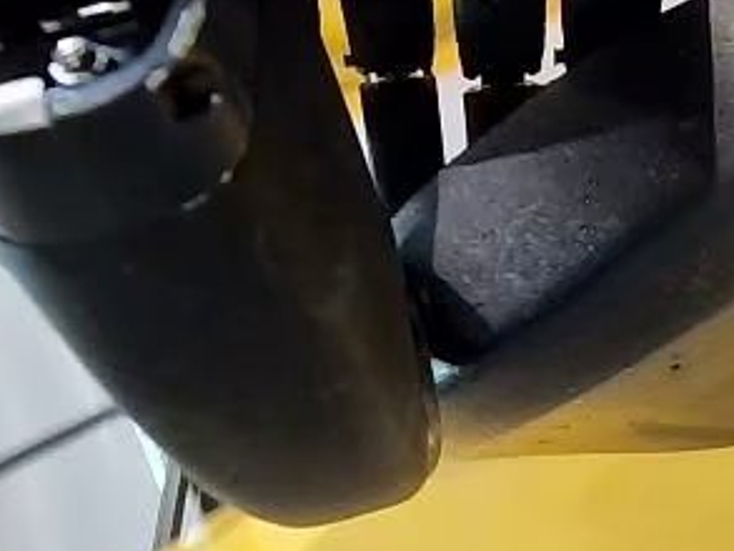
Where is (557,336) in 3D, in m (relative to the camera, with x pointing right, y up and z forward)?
(0.023, -0.007, 0.089)

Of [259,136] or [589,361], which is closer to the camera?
[259,136]

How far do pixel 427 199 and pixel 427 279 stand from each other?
1.2 centimetres

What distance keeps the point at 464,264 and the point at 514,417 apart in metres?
0.02

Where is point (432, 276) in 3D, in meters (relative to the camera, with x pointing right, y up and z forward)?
(0.009, 0.000, 0.099)

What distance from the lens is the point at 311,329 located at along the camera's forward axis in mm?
70

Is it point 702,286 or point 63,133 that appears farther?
point 702,286

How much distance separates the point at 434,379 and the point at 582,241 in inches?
0.99

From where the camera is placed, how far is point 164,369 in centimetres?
7.1

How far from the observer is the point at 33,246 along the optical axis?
61 millimetres

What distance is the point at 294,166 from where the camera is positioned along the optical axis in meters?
0.06

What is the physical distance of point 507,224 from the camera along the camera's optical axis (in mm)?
94

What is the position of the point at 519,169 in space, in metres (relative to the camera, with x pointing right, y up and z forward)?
(0.020, 0.014, 0.096)

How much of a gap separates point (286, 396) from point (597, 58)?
59 mm

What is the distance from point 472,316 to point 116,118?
0.05 metres

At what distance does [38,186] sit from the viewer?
0.184 ft

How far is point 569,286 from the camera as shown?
0.09 metres

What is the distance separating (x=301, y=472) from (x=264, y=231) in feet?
0.11

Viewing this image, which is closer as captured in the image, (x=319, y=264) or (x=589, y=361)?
(x=319, y=264)

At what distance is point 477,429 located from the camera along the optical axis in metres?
0.10

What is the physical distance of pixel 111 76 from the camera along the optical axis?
52 millimetres
